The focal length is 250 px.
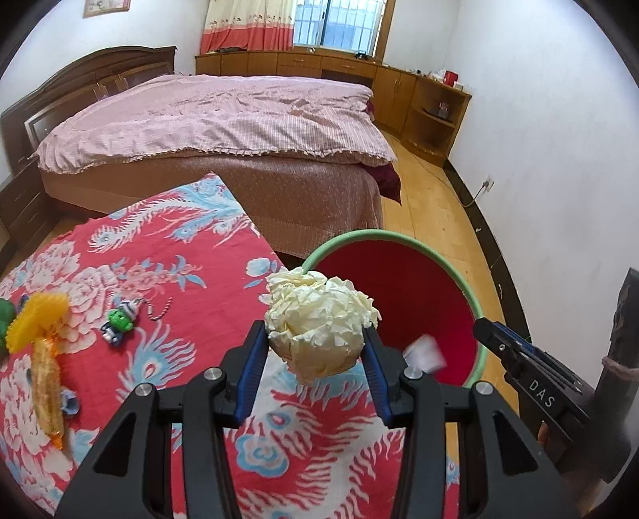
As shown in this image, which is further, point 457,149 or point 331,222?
point 457,149

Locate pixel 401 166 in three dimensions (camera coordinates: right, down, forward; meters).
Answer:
(0.690, -0.795, 1.803)

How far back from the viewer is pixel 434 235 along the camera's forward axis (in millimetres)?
1245

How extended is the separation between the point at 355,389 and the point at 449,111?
8.267 feet

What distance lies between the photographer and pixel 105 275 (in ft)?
0.649

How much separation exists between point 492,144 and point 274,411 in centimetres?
183.1

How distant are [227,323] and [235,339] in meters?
0.017

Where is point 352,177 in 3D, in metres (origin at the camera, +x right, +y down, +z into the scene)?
(0.095, -0.233, 0.626)

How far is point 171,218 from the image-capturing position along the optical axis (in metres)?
0.270

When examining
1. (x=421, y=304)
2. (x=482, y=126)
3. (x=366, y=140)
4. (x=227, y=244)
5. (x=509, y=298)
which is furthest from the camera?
(x=482, y=126)

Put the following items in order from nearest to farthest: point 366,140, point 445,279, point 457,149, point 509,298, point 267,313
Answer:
point 267,313
point 445,279
point 366,140
point 509,298
point 457,149

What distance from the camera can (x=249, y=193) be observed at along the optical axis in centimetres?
65.5

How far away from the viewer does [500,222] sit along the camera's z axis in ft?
3.623

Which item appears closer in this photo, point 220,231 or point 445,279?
point 220,231

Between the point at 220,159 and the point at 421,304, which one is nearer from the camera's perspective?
the point at 421,304

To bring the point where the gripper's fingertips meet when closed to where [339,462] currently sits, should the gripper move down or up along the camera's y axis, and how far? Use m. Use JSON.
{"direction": "down", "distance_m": 0.102}

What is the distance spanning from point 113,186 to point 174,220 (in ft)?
2.602

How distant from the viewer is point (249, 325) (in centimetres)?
19.4

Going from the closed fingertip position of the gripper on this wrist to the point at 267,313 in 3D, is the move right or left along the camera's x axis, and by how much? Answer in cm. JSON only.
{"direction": "left", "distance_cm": 2.3}

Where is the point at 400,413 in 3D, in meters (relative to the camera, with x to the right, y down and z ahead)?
(0.027, 0.047, 0.064)

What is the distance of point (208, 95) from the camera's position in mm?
1069

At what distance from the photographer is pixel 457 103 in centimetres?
160.2

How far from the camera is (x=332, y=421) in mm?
149

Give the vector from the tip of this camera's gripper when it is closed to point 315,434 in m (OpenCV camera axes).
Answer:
(0.000, 0.083, 0.011)

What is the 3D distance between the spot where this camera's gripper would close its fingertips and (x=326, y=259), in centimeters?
17.6

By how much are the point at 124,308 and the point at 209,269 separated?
0.094 meters

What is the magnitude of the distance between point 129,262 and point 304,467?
10.20 inches
